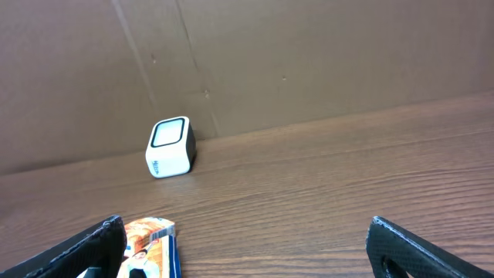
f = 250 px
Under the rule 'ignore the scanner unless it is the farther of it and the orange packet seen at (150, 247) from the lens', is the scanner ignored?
no

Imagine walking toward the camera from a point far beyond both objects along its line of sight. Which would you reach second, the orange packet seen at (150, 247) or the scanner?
the orange packet

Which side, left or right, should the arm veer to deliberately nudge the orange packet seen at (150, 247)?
left

